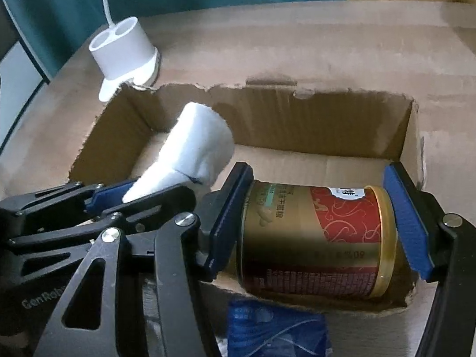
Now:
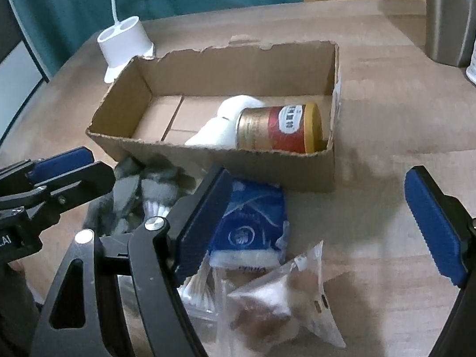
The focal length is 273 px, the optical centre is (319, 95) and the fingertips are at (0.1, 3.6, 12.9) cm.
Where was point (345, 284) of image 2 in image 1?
out of view
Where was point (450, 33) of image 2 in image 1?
out of view
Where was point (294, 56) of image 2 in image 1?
[348, 110]
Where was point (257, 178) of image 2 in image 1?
[291, 303]
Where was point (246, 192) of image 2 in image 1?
[275, 322]
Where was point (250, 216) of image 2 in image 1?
[282, 351]
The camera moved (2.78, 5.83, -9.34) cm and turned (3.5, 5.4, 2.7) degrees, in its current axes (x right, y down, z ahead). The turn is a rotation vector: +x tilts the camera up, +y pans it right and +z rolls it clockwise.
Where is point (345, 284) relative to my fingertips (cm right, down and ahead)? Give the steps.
Same point in image 1: out of view, so can't triangulate
Depth ≈ 16.0 cm
Right of the camera ≈ 1.9 cm
Down from the camera ≈ 13.5 cm
Offset = (right, down, depth) - fingertips = (1.9, 13.5, 16.0) - (0.1, 3.6, 12.9) = (1.8, 9.9, 3.1) cm
Between the fingers? no
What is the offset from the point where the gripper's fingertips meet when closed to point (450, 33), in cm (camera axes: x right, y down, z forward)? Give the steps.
Same point in image 1: out of view, so can't triangulate
Depth ≈ 29.0 cm
Right of the camera ≈ 15.6 cm
Down from the camera ≈ -7.4 cm
Offset = (right, down, depth) - fingertips = (15.6, -7.4, 29.0) - (0.1, 3.6, 12.9) = (15.5, -11.0, 16.1) cm
Between the fingers? no
